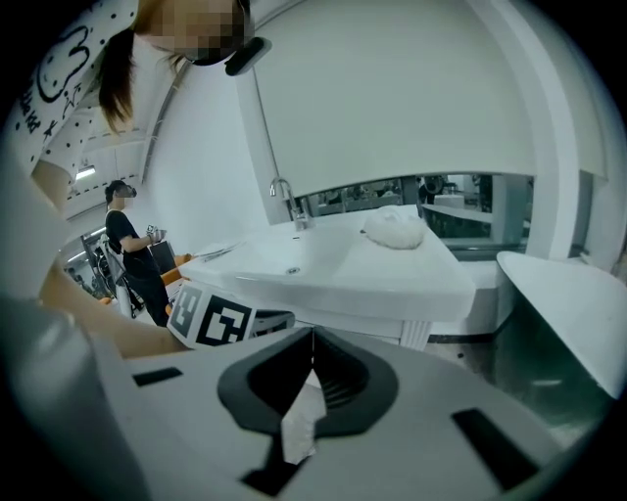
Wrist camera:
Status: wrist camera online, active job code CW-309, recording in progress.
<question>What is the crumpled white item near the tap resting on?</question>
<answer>The white sink's countertop</answer>
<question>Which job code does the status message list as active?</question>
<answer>CW-309</answer>
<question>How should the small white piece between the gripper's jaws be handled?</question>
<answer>Gently, with a light grip</answer>
<question>which is nearer, the sink @ (324, 264) or pixel (384, 127)</question>
<answer>sink @ (324, 264)</answer>
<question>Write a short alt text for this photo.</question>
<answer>A fisheye view over a gripper shows a white washbasin with a tap, with people nearby in a bright room.</answer>
